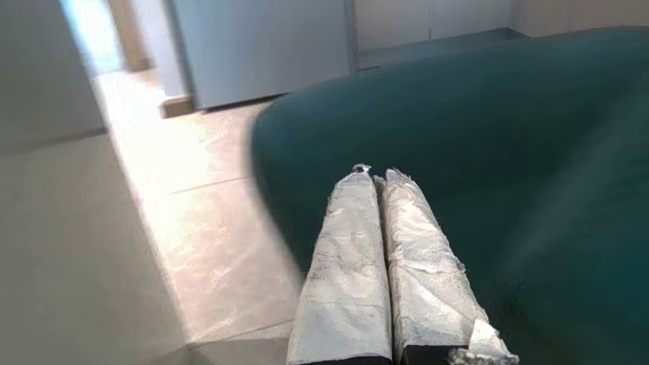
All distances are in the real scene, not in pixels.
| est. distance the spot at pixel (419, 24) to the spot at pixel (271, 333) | 1.57 metres |
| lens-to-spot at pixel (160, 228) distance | 1.31 metres |
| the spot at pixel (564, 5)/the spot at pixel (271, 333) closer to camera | the spot at pixel (271, 333) |
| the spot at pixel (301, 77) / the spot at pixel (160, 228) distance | 0.89 metres |
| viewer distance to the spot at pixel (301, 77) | 1.95 metres |
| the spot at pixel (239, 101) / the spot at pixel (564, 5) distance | 1.26 metres |
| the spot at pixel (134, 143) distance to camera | 1.73 metres |
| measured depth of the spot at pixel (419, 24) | 2.12 metres |
